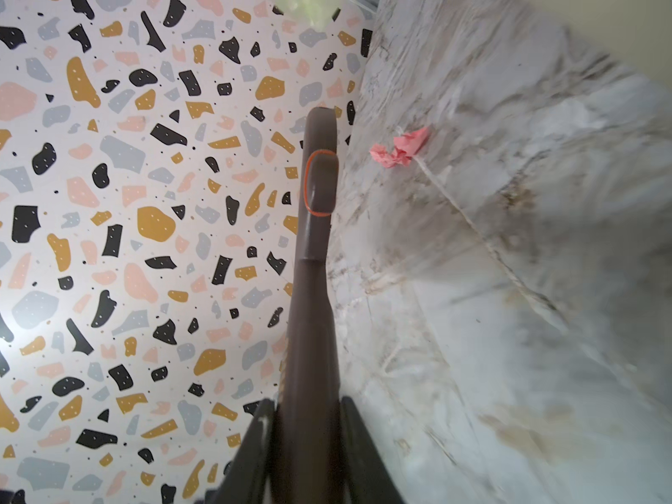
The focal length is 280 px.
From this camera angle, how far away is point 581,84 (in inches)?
7.95

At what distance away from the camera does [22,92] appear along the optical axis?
0.39m

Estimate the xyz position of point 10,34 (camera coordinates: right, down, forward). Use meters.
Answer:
(-0.504, -0.317, 0.385)

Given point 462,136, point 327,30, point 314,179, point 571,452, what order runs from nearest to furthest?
1. point 314,179
2. point 571,452
3. point 462,136
4. point 327,30

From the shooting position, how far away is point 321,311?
11.9 centimetres

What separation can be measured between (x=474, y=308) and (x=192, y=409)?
0.52 m

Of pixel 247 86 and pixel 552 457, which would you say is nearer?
pixel 552 457

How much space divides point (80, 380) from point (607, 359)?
0.64 m

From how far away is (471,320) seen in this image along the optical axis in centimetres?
23.3

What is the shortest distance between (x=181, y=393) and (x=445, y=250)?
0.50 meters

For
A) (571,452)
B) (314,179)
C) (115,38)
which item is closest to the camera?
(314,179)

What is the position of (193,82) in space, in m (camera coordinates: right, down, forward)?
(-0.261, -0.289, 0.490)

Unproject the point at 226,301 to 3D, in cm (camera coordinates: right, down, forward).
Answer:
(-21.0, 8.8, 52.2)

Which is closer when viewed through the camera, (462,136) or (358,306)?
(462,136)

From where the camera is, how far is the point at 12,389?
39.6 cm

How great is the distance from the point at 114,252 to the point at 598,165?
59.6 cm

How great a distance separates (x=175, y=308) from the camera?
0.49 m

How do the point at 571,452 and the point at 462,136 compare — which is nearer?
the point at 571,452

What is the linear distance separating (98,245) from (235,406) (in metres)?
0.37

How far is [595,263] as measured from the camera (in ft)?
0.57

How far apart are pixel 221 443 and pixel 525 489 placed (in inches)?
20.64

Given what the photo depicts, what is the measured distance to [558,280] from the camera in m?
0.19

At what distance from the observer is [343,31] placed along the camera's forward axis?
23.52 inches
